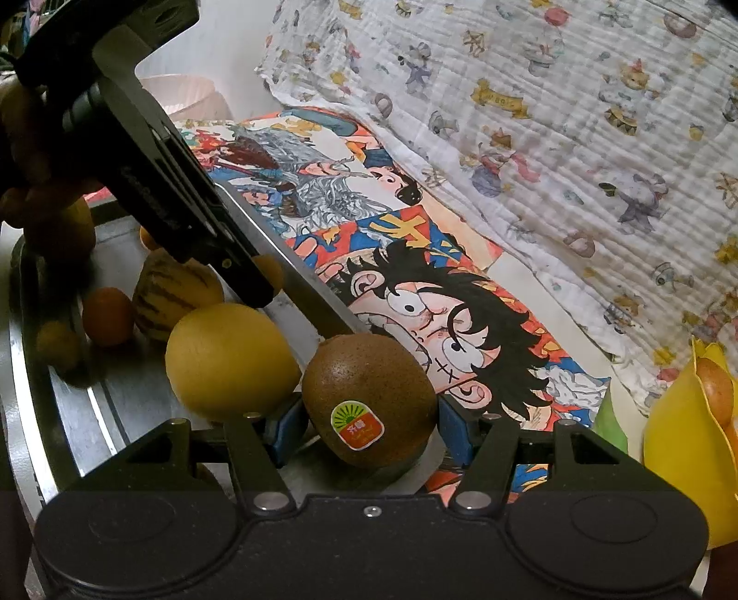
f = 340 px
Input: Compute the depth of the spot at pixel 159,114 in camera coordinates. Answer in cm. Roughly is fine.
Output: Approximately 14 centimetres
Input: closer to camera: the kiwi at 369,399 or the spot at pixel 399,123?
Output: The kiwi at 369,399
Input: depth of the spot at pixel 334,404
Answer in cm. Roughly is fine.
Output: Approximately 12 centimetres
